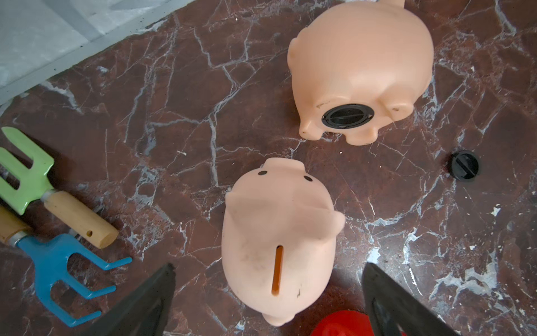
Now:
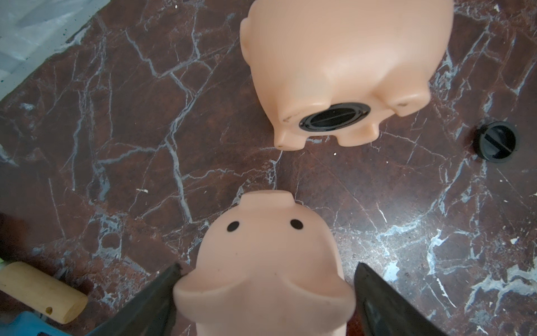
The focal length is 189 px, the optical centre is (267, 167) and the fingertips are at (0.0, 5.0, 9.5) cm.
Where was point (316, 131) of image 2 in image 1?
[332, 127]
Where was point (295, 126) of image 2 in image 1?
[319, 118]
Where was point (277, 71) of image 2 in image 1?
[317, 74]
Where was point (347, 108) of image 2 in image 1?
[358, 110]
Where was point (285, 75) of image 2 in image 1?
[323, 75]
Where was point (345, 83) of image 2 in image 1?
[360, 88]
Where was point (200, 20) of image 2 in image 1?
[253, 32]
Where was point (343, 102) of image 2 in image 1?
[357, 103]
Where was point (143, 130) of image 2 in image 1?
[192, 105]
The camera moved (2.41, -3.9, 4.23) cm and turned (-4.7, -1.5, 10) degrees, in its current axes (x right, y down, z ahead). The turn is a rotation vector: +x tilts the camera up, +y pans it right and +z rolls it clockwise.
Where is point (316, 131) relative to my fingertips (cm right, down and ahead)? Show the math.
Match in image 1: (332, 127)
Lens distortion: small
With the camera's turn undone = (332, 127) rotated by (4.7, 1.5, -10) degrees = (330, 99)
Disparity in y = 99 - 131 = -32 px
Pixels from centre = 99 - 167 = -68 px
Depth = (focal length × move down - pixels from centre × move ahead) / disparity = (189 × (-3.9) - (-68) × 4.23) / (-32) = (-737.1 - (-287.64)) / (-32) = -449.46 / (-32) = 14.0 cm
Right of the camera ≈ 3.7 cm
Down from the camera ≈ -2.5 cm
From the fingertips = (right, down, depth) - fingertips = (3.7, -2.5, 14.0) - (0.0, 5.0, 9.5) = (3.7, -7.5, 4.5) cm
Would closing now pinch that exact spot? no
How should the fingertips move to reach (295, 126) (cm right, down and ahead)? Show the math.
Match in image 1: (319, 118)
Lens distortion: small
With the camera's turn undone = (319, 118) rotated by (4.7, 1.5, -10) degrees = (315, 92)
Disparity in y = 92 - 126 = -34 px
Pixels from centre = 92 - 167 = -75 px
Depth = (focal length × move down - pixels from centre × move ahead) / disparity = (189 × (-3.9) - (-75) × 4.23) / (-34) = (-737.1 - (-317.25)) / (-34) = -419.85 / (-34) = 12.3 cm
Right of the camera ≈ 1.9 cm
Down from the camera ≈ -2.5 cm
From the fingertips = (right, down, depth) - fingertips = (1.9, -2.5, 12.3) - (0.0, 5.0, 9.5) = (1.9, -7.5, 2.8) cm
Would closing now pinch that exact spot? no
